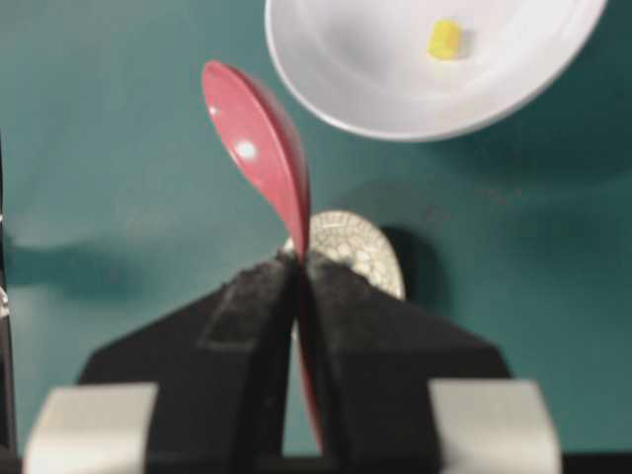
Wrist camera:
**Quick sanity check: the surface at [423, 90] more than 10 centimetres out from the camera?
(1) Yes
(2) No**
1

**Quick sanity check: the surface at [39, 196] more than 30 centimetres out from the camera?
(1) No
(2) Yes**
2

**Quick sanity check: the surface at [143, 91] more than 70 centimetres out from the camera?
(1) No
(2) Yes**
1

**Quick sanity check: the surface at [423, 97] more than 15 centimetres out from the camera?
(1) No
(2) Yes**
2

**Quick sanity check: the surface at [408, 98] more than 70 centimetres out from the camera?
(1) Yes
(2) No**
2

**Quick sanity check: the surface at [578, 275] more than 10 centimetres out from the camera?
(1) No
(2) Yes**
2

